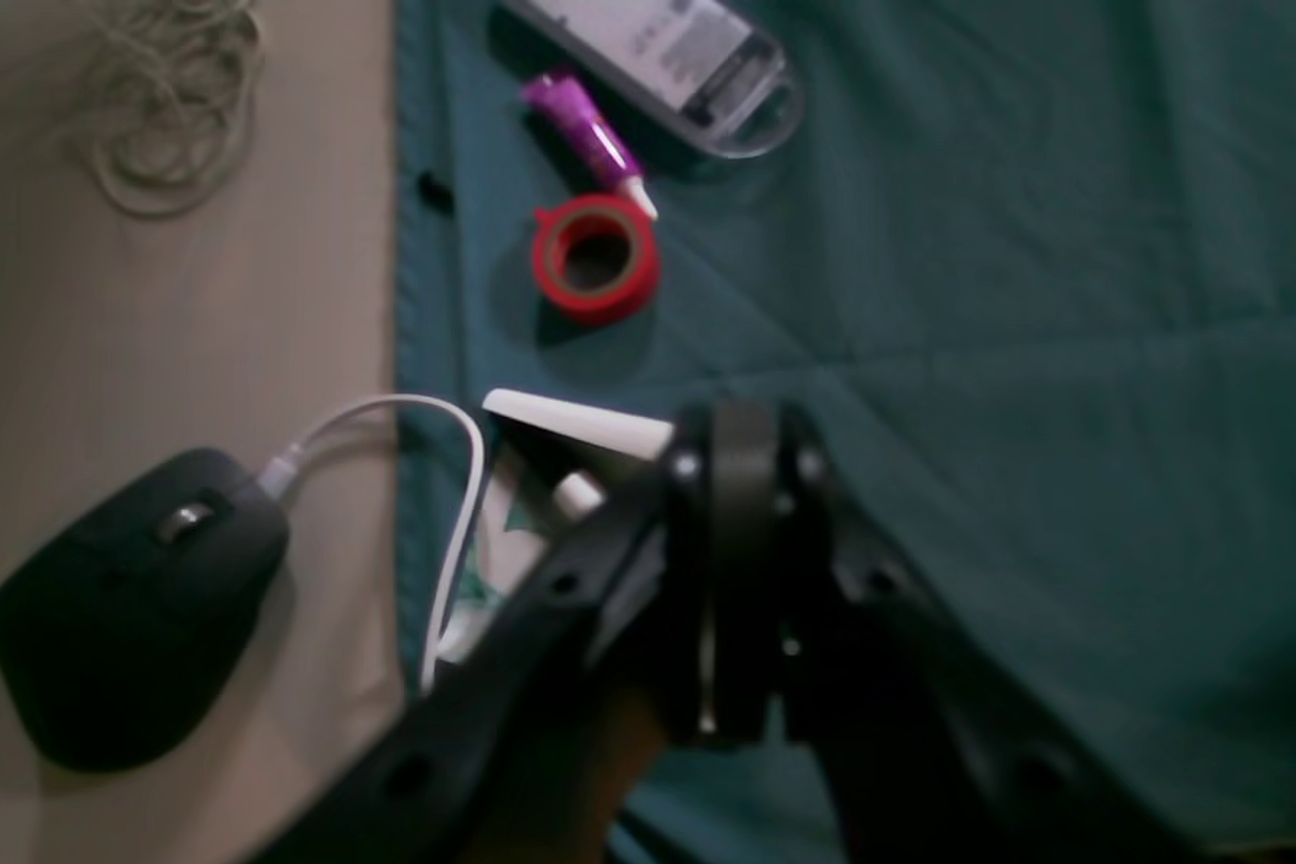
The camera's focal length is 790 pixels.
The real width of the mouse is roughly 77 mm.
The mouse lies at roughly 270 mm from the camera.
